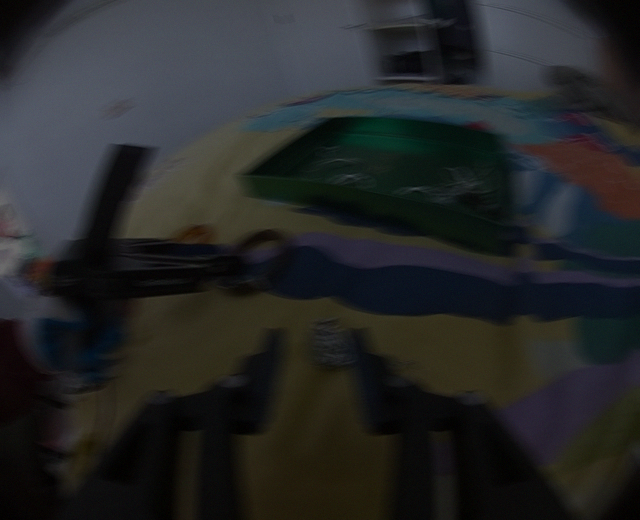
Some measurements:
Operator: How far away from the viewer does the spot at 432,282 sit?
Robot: I'd say 16.3 centimeters.
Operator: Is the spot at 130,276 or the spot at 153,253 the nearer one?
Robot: It looks like the spot at 130,276 is nearer.
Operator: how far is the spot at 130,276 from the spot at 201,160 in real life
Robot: It's about 55.0 centimeters.
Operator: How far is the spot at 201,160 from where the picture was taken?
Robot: The spot at 201,160 sits about 54.9 centimeters away.
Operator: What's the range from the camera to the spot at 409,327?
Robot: The camera is 14.9 centimeters from the spot at 409,327.
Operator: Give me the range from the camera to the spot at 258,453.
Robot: That's 11.4 centimeters.
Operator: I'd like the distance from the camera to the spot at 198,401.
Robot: The spot at 198,401 sits about 7.0 centimeters away.
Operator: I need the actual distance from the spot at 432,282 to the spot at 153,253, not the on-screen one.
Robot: Just about 24.4 centimeters.
